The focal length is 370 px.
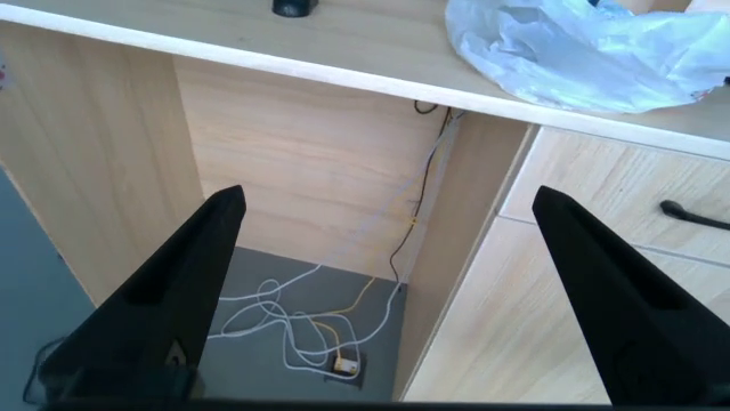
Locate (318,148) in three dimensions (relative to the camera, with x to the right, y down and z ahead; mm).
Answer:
(-137, -172, 1048)

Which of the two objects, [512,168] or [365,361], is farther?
[365,361]

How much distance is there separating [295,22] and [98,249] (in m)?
0.730

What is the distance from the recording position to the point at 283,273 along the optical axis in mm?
1325

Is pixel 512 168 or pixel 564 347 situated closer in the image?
pixel 512 168

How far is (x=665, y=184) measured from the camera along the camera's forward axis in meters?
0.399

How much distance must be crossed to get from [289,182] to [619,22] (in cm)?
95.3

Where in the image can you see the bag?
(582, 51)

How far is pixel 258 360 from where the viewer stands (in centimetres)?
113.4

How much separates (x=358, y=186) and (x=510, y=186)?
698 millimetres

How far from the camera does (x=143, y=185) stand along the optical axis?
947 millimetres

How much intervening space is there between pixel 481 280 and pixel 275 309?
2.821ft

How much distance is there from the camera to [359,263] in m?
1.331

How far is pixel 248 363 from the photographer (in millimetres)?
1125

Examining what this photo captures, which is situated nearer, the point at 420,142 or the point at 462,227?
the point at 462,227

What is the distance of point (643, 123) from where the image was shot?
36.3 centimetres

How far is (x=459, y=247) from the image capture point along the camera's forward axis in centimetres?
62.3

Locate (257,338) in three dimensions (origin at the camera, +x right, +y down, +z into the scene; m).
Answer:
(-0.346, 0.395, 1.174)
